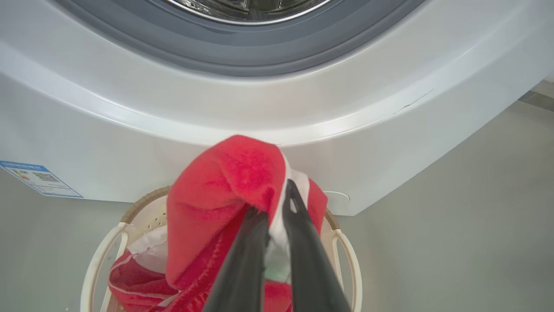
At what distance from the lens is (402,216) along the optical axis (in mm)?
540

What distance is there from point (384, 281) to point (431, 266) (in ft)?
0.485

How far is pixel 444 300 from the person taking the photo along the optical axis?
45.4cm

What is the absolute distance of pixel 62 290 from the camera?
0.298 m

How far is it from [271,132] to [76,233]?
37.9cm

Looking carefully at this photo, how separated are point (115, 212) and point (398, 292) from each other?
58.4 centimetres

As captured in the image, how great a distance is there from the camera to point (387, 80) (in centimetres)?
18.5

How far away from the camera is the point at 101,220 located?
360mm

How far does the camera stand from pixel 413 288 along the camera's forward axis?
1.482 feet

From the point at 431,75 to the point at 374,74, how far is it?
47 millimetres

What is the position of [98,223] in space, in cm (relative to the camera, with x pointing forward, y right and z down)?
(35.7, -31.5, 10.2)

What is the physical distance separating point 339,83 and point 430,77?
0.251ft

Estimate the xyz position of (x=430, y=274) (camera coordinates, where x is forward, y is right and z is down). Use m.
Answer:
(0.479, 0.356, 0.255)

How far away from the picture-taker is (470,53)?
0.160 metres

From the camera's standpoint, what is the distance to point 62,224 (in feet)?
1.116

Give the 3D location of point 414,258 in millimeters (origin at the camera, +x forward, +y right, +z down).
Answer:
(490, 322, 219)

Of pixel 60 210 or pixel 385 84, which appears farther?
pixel 60 210

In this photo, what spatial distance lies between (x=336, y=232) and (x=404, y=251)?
11.55 inches

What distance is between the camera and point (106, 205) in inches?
14.64
